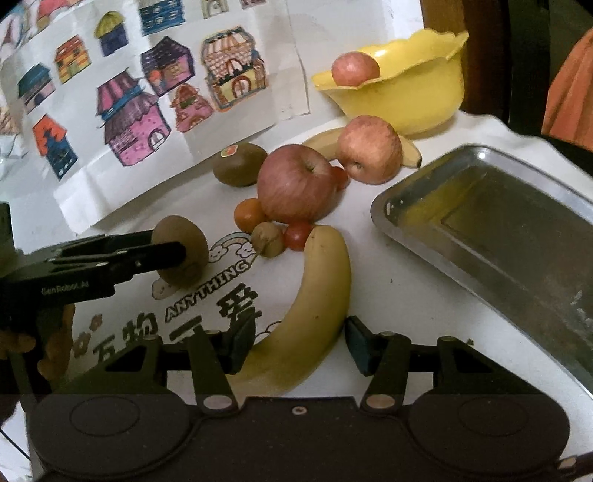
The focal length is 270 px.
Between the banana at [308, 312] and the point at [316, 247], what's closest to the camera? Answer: The nearer one is the banana at [308, 312].
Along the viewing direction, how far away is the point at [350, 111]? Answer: Close to 29.9 cm.
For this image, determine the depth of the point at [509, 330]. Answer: About 13.7 cm.
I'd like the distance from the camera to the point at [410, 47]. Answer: That's 30.2 cm.
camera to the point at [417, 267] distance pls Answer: Its depth is about 19.0 cm.
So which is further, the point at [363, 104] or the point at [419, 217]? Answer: The point at [363, 104].
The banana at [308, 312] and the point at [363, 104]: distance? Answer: The distance is about 24.1 cm.
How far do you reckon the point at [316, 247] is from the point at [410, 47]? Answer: That's roughly 36.2 cm.
